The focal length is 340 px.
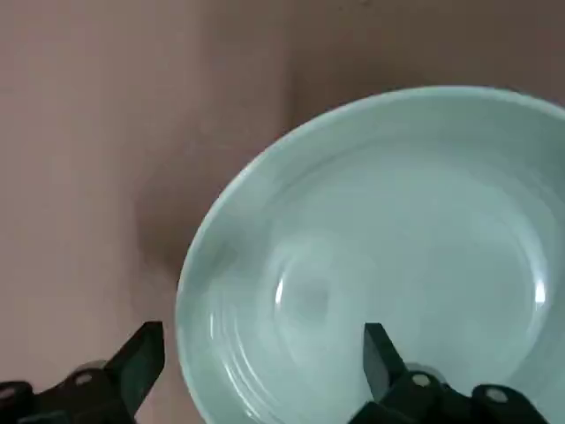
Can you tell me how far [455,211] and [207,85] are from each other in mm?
115

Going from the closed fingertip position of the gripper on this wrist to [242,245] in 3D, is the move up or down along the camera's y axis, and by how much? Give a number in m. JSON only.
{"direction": "up", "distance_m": 0.039}

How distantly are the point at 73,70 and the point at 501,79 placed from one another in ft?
0.550

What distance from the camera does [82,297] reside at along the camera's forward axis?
163 millimetres

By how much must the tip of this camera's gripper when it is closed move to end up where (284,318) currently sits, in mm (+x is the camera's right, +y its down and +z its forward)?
(9, -3, 5)

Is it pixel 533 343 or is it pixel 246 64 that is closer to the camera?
pixel 246 64

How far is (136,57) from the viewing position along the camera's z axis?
132 mm

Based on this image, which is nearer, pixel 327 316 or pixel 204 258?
pixel 204 258

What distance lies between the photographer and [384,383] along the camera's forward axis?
10.9cm

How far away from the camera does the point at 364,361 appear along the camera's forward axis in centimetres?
13.9

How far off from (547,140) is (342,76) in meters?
0.078

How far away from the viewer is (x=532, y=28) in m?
0.126

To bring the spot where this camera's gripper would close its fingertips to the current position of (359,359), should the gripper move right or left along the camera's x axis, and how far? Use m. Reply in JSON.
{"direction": "right", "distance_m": 0.045}

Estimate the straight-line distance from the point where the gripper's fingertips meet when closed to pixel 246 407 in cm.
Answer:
4.1

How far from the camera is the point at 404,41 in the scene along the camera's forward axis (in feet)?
0.422

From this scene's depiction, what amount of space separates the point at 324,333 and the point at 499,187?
100 millimetres

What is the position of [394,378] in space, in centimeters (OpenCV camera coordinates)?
(3.4, 5.0, 10.4)

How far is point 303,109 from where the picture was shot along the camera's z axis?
0.137 m

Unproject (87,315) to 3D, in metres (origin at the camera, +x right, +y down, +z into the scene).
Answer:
(-0.096, 0.048, 0.165)

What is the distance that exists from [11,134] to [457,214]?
191 millimetres

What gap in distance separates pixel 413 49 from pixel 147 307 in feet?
0.527

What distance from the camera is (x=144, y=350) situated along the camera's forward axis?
12.1 cm

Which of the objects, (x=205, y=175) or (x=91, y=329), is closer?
(x=205, y=175)

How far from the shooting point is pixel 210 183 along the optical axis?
0.478ft

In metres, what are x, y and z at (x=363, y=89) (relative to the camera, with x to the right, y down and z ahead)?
(0.031, -0.050, 0.134)
